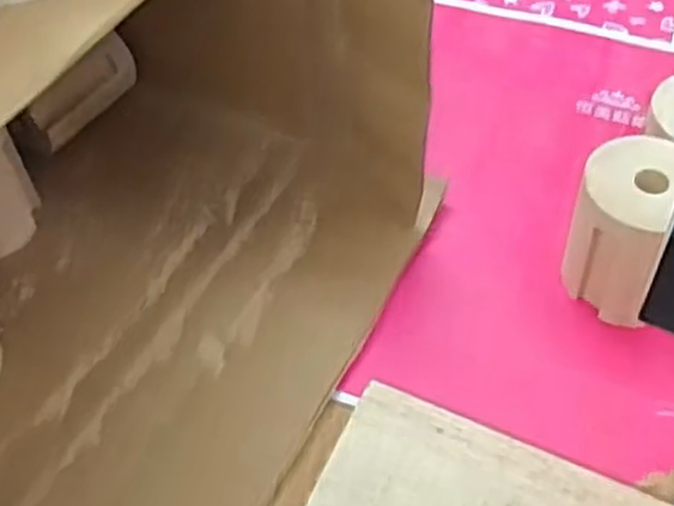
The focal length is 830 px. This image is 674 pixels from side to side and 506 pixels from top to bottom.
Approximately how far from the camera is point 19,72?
1.234 feet

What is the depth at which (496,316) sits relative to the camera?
0.559m

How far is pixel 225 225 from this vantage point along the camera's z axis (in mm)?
613

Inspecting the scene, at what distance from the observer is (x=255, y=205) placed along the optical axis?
24.64 inches

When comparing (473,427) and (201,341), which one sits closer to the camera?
(473,427)

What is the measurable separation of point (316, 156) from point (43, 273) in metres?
0.214

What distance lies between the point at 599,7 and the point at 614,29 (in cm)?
3.2

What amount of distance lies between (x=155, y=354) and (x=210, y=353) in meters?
0.036

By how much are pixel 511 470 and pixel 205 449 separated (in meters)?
0.178

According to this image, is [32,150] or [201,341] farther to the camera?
[32,150]

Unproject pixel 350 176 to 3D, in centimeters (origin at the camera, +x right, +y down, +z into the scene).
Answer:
(1.0, -5.7, 60.2)

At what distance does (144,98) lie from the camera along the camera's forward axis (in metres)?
0.673

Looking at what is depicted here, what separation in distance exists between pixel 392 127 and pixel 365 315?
127mm

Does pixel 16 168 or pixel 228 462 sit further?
pixel 16 168

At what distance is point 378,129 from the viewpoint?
56.4cm

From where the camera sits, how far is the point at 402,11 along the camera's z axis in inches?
18.71

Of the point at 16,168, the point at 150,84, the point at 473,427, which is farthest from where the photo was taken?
the point at 150,84

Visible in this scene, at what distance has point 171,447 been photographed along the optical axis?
0.506 m

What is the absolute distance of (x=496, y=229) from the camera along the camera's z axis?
59.8cm

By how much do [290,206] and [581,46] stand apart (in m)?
0.304

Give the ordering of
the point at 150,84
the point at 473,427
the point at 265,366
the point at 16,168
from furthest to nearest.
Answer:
1. the point at 150,84
2. the point at 16,168
3. the point at 265,366
4. the point at 473,427

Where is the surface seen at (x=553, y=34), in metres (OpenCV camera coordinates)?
(0.194, -0.197, 0.727)

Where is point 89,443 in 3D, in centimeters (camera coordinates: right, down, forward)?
(-15.0, 11.4, 51.4)
